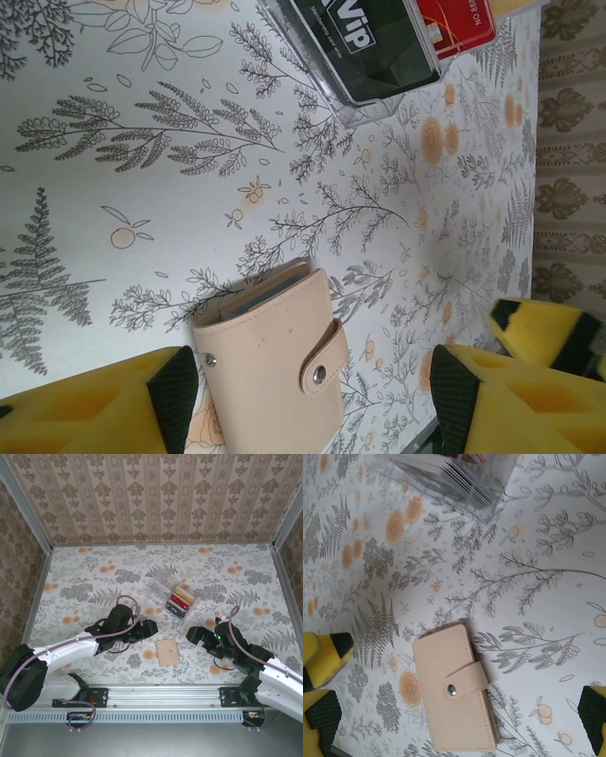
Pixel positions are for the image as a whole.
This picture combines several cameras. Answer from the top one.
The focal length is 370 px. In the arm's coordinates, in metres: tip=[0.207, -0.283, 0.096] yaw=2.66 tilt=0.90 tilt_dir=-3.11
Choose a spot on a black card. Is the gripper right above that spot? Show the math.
Black card: at (369, 43)
Spot straight below the gripper: (163, 306)
Error right in the picture: about 0.094 m
Error up in the picture: about 0.121 m
Picture right, in the arm's axes = (cos(yaw), sin(yaw)) = (cos(2.66), sin(2.66)) = (-0.886, 0.463)
Picture up, in the arm's axes = (-sin(yaw), cos(yaw)) = (-0.463, -0.886)
Move = error right * picture right + error up * picture up = 0.094 * (-0.886, 0.463) + 0.121 * (-0.463, -0.886) = (-0.139, -0.064) m
Goal = tip + move = (0.207, -0.283) + (-0.139, -0.064) = (0.068, -0.347) m
Distance to move = sqrt((-0.139)^2 + (-0.064)^2) = 0.153 m
Lined up (within 0.02 m)? 0.153 >= 0.02, so no
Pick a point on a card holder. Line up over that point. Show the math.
Card holder: at (276, 364)
Spot straight below the gripper: (163, 306)
Error right in the picture: about 0.048 m
Error up in the picture: about -0.035 m
Picture right, in the arm's axes = (cos(yaw), sin(yaw)) = (cos(2.66), sin(2.66)) = (-0.886, 0.463)
Picture up, in the arm's axes = (-sin(yaw), cos(yaw)) = (-0.463, -0.886)
Move = error right * picture right + error up * picture up = 0.048 * (-0.886, 0.463) + (-0.035) * (-0.463, -0.886) = (-0.026, 0.053) m
Goal = tip + move = (0.207, -0.283) + (-0.026, 0.053) = (0.181, -0.230) m
Distance to move = sqrt((-0.026)^2 + 0.053^2) = 0.059 m
Already lined up (within 0.02 m)? 0.059 >= 0.02, so no
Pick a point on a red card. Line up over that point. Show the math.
Red card: at (454, 19)
Spot straight below the gripper: (163, 306)
Error right in the picture: about 0.123 m
Error up in the picture: about 0.133 m
Picture right, in the arm's axes = (cos(yaw), sin(yaw)) = (cos(2.66), sin(2.66)) = (-0.886, 0.463)
Picture up, in the arm's axes = (-sin(yaw), cos(yaw)) = (-0.463, -0.886)
Move = error right * picture right + error up * picture up = 0.123 * (-0.886, 0.463) + 0.133 * (-0.463, -0.886) = (-0.171, -0.061) m
Goal = tip + move = (0.207, -0.283) + (-0.171, -0.061) = (0.036, -0.344) m
Distance to move = sqrt((-0.171)^2 + (-0.061)^2) = 0.182 m
Already lined up (within 0.02 m)? 0.182 >= 0.02, so no
